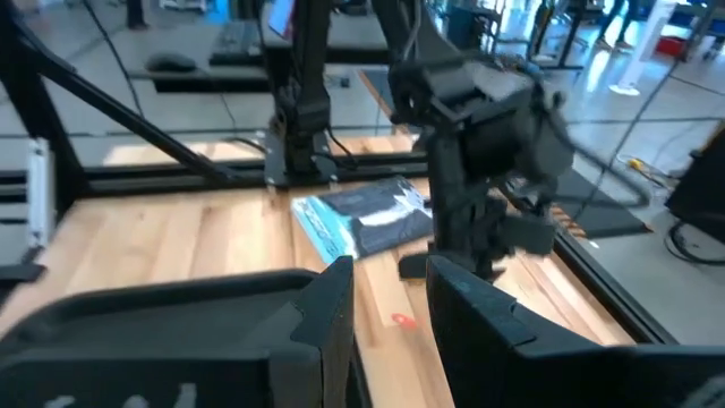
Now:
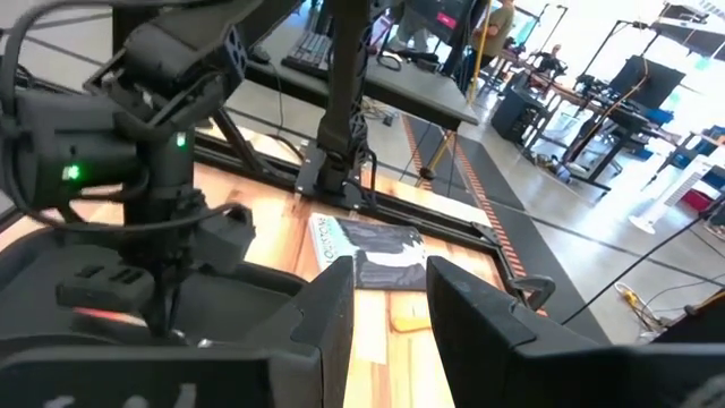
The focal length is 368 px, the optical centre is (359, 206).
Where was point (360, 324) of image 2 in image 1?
[377, 291]
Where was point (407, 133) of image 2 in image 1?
[367, 87]
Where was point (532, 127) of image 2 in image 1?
[487, 35]
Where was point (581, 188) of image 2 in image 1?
[555, 77]
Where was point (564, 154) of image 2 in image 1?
[527, 50]
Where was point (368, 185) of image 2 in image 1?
[342, 151]
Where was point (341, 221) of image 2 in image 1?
[324, 197]
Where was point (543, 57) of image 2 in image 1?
out of view
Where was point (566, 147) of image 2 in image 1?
[527, 42]
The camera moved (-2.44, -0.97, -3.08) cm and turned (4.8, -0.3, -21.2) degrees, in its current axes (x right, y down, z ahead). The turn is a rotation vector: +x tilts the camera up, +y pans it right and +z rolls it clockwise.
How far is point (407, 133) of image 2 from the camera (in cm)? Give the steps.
Match in image 1: (367, 87)
Lens distortion: small
With the camera's turn undone = (367, 87) rotated by (-4.8, 0.3, 21.2) degrees = (405, 130)
Shift in y = 130 - 133 = -3 px, too small to triangulate
Estimated depth ≈ 341.4 cm
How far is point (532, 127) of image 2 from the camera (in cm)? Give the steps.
Match in image 1: (487, 35)
Lens distortion: small
With the camera's turn undone = (487, 35) rotated by (-4.8, 0.3, 21.2) degrees = (532, 126)
Shift in y = 126 - 127 = -1 px, too small to triangulate
Estimated depth ≈ 443.5 cm
